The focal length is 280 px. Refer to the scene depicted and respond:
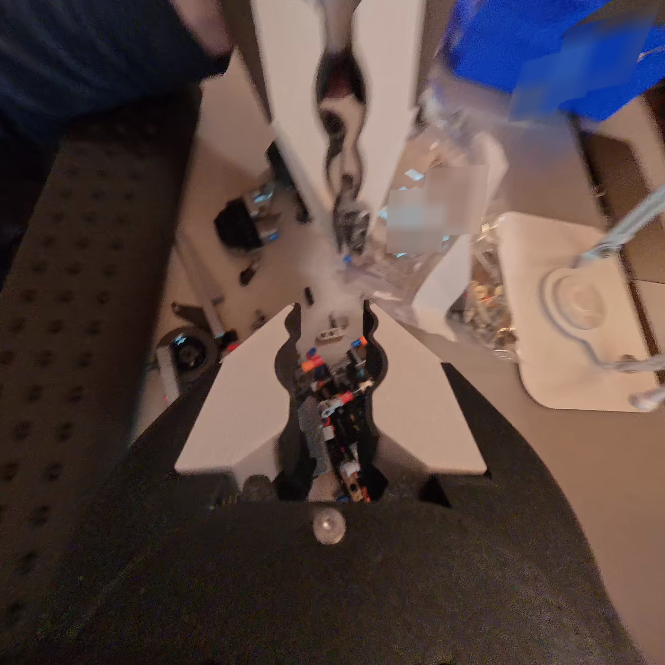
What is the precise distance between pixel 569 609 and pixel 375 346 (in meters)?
0.07

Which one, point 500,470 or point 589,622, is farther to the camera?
point 500,470

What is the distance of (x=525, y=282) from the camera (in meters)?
0.30

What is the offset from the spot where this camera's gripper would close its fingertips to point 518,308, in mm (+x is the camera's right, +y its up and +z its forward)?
(195, 11, 141)

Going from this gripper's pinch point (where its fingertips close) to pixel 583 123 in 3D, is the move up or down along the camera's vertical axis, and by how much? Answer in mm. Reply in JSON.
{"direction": "up", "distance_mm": 303}

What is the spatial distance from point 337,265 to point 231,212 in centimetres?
10.5

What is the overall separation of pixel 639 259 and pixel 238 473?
0.52 metres

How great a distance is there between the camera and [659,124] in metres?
1.49

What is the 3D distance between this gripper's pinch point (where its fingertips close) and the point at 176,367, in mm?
131

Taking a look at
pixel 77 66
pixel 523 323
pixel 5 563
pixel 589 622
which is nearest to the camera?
pixel 589 622

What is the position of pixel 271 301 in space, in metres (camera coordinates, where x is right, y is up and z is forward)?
(-0.053, 0.027, 0.244)

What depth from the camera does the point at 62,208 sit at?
211 millimetres

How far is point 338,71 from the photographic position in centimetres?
14.8

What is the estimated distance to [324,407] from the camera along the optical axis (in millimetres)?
181

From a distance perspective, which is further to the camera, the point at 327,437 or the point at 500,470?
the point at 327,437

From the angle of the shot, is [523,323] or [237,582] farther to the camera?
[523,323]

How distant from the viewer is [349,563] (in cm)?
4.5

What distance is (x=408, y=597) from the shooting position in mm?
42

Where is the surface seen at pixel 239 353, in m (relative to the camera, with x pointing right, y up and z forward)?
(-0.032, -0.007, 0.097)

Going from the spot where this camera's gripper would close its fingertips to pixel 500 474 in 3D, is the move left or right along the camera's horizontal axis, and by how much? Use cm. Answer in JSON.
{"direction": "right", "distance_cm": 3.7}

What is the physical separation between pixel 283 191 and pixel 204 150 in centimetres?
8.6

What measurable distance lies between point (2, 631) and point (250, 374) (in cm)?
20.2

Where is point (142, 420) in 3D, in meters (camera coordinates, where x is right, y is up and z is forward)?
(-0.135, -0.063, 0.198)

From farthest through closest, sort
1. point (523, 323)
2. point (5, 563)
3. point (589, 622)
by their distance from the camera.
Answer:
point (523, 323), point (5, 563), point (589, 622)

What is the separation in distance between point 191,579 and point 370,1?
0.18m

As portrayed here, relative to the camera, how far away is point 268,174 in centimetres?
28.3

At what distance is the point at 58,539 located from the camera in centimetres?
15.4
